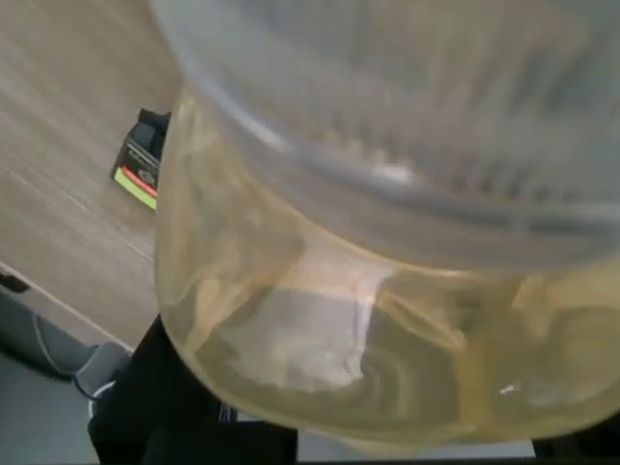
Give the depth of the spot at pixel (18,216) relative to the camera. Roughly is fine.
around 0.40 meters
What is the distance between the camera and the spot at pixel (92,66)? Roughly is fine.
around 0.47 meters
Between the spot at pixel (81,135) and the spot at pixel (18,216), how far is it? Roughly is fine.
around 0.10 meters
